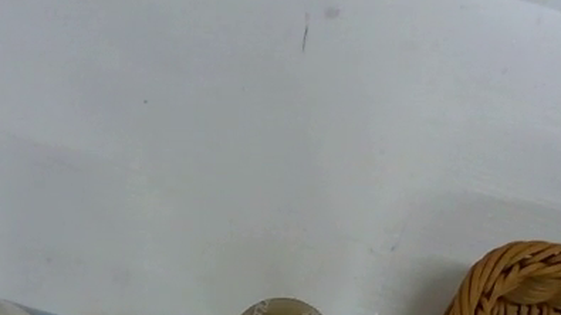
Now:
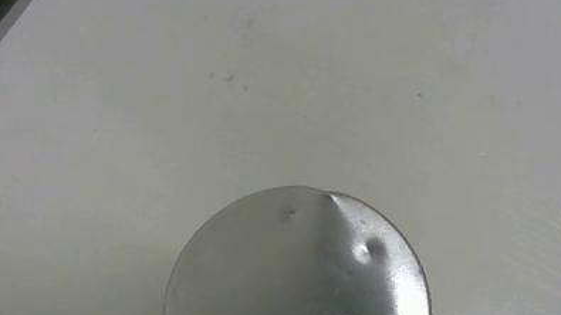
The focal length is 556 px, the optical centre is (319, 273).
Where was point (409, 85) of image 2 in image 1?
[134, 94]
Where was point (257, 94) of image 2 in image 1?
out of view
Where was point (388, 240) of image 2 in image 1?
moved
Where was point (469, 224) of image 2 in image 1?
[208, 216]
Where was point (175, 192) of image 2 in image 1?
out of view
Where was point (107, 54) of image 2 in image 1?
out of view
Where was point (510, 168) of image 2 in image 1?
[241, 154]
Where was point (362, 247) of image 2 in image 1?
moved
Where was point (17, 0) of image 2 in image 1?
out of view
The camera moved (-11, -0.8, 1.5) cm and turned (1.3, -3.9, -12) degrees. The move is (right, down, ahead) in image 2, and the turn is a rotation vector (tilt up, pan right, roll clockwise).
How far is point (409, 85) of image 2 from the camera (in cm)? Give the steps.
Same point in image 1: (134, 94)
Lens distortion: small
Without the rotation = (134, 94) rotated by (-1.3, 3.9, 12) degrees = (215, 81)
Parallax in x = 215 - 409 = -194 px
Pixels from centre = 215 - 319 = -104 px
Depth = (focal length * move right - pixels from centre * move ahead) / parallax = (556 * (-11) - (-104) * 1.5) / (-194) = (-6116 - (-156)) / (-194) = -5960 / (-194) = 30.7 cm
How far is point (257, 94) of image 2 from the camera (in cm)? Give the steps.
Same point in image 1: out of view, so can't triangulate
Depth by eye: about 30.0 cm
